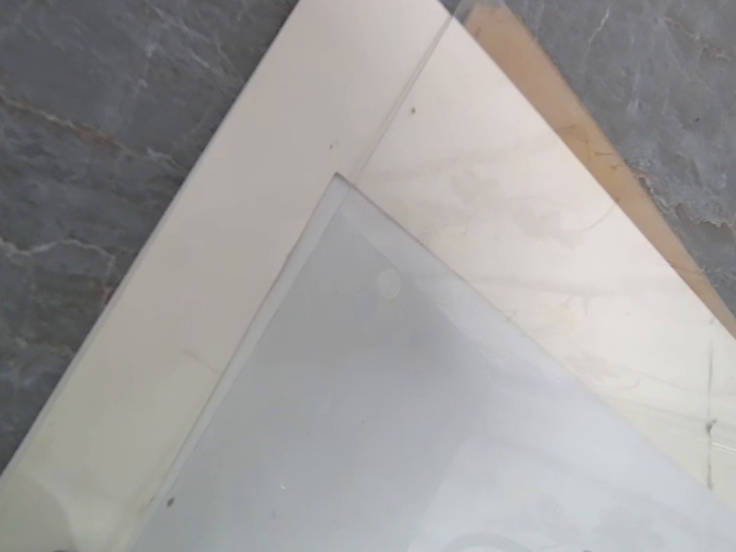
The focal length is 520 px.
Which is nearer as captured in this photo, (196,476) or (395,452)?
(196,476)

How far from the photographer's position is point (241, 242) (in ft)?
0.351

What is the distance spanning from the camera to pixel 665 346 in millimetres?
188

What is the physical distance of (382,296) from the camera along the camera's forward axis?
12.6 centimetres

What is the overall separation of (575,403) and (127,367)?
129mm

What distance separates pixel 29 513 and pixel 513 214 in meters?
0.131

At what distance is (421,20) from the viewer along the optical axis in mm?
132

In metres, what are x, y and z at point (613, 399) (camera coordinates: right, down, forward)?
(0.077, 0.037, 0.172)

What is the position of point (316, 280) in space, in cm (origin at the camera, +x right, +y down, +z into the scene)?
(-1.2, 0.1, 11.6)

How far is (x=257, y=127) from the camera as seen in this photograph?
10.9cm

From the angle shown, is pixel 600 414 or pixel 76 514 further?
pixel 600 414

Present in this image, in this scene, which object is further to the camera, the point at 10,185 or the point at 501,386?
the point at 501,386

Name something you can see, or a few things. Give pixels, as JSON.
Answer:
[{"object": "clear sheet", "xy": [566, 244]}]

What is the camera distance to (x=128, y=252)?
0.319 feet

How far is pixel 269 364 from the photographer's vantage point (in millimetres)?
111

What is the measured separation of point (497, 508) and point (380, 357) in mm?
57

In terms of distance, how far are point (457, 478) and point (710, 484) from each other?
0.123 m

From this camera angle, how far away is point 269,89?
111 millimetres
